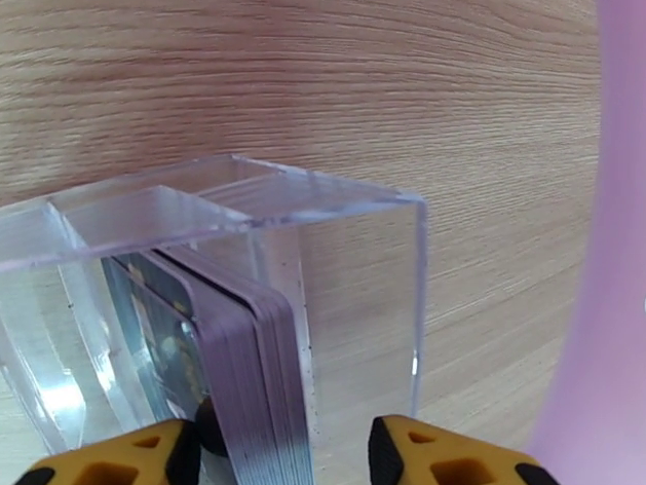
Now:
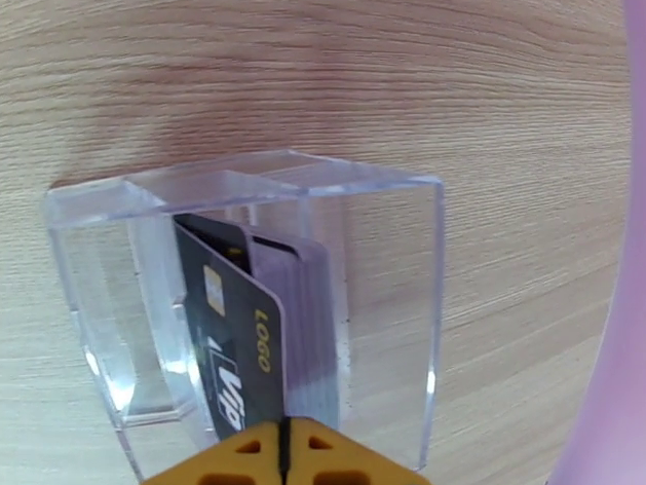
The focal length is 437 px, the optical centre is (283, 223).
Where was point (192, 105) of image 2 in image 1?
[102, 105]
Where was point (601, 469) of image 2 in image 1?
[565, 464]
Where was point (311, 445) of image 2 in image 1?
on the gripper
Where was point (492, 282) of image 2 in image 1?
[450, 292]
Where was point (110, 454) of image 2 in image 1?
out of view
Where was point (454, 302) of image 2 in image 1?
[408, 316]
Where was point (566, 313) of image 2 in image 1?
[528, 318]
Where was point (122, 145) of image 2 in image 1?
[26, 155]
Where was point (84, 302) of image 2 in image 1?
out of view
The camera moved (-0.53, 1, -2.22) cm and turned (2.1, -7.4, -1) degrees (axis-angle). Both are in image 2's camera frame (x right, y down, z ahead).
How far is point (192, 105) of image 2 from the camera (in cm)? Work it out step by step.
In image 1: (102, 105)
Lens distortion: too large to triangulate
Depth by eye ≈ 14.4 cm
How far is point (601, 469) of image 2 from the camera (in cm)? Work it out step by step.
In image 1: (565, 464)
Lens distortion: too large to triangulate
Depth by eye ≈ 27.2 cm
